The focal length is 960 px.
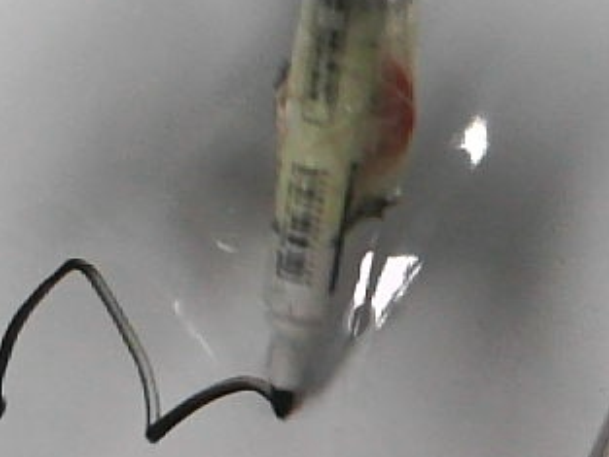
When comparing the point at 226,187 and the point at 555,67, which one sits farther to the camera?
the point at 555,67

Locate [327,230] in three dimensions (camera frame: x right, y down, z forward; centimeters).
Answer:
(0.5, 0.0, 19.7)

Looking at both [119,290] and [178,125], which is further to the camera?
[178,125]

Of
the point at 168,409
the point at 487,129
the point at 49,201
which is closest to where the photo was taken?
the point at 168,409

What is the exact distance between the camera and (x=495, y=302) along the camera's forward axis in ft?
0.782

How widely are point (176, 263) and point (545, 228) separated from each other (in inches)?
3.88

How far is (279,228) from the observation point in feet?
0.652

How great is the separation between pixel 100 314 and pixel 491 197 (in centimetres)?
10.7

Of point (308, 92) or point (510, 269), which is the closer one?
point (308, 92)

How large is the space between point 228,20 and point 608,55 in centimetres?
11.6

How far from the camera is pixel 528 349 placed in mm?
235

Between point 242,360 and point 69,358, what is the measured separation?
3.8 cm

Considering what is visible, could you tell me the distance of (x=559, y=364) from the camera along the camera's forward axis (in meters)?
0.237

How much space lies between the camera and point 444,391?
8.70 inches

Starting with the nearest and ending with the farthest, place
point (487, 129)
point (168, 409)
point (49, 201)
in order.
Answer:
point (168, 409), point (49, 201), point (487, 129)

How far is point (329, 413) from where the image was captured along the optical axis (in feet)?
0.696

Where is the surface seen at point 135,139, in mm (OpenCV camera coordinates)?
(-43, -23, 247)

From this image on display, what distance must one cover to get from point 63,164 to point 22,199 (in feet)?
0.045

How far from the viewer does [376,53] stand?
0.180m

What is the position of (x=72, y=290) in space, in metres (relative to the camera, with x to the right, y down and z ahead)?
(-0.053, 0.014, 0.223)

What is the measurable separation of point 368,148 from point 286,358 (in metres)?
0.052

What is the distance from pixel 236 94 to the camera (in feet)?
0.851

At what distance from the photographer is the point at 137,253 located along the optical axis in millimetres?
232
